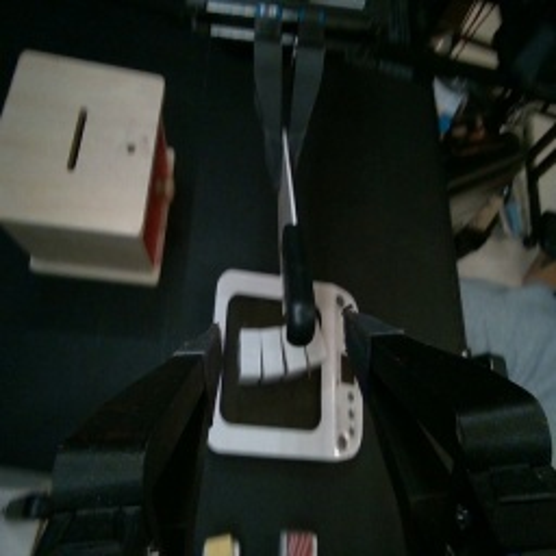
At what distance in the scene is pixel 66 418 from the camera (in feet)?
1.264

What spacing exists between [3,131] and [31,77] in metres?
0.057

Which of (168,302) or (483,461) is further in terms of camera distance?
(168,302)

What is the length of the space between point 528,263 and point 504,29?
110.9 cm

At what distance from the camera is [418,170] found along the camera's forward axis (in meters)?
0.554

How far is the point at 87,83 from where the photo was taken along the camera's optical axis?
1.222ft

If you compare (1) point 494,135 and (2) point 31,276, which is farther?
(1) point 494,135

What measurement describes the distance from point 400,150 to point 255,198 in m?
0.254

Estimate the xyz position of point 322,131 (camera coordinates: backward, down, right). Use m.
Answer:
(-0.544, -0.179, 0.069)

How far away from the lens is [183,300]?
0.441 meters

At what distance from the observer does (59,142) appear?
35.0 centimetres

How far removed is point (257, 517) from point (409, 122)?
0.511m

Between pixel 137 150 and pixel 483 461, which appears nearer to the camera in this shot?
pixel 483 461

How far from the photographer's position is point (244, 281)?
17.25 inches

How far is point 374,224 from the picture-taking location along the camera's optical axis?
51.5cm

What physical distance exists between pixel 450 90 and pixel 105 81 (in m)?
0.767

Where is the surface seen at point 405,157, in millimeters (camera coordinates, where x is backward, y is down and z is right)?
(-556, -152, 206)

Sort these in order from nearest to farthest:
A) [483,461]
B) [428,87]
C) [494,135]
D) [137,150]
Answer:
[483,461] < [137,150] < [428,87] < [494,135]

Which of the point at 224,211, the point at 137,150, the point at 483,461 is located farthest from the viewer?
the point at 224,211

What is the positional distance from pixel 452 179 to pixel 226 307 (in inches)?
22.74

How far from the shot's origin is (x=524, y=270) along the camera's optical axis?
1466 millimetres

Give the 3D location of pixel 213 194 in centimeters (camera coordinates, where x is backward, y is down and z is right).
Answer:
(-48.5, -9.2, -9.3)

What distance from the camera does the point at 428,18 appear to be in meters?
0.659
